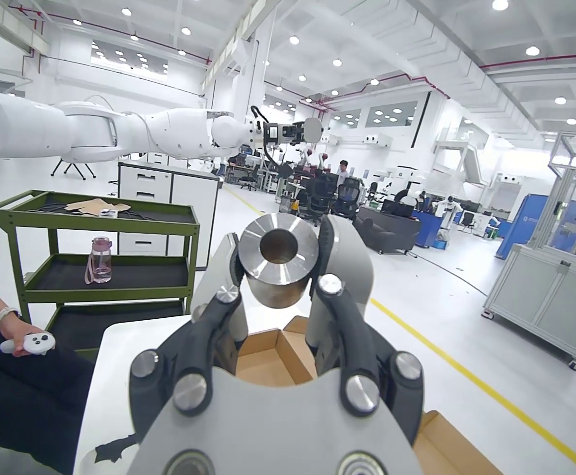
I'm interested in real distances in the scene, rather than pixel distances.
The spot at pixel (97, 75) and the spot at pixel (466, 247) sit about 10.22 meters from each other.
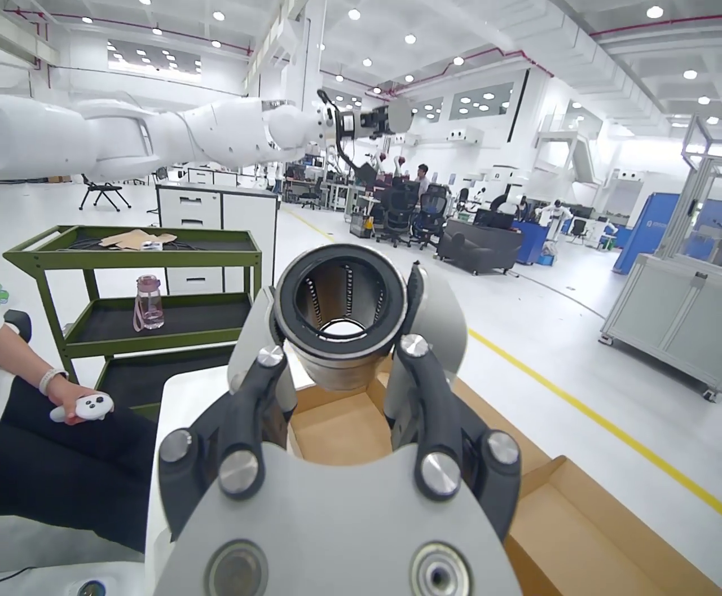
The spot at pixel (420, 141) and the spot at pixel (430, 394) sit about 7.31 meters from each other.
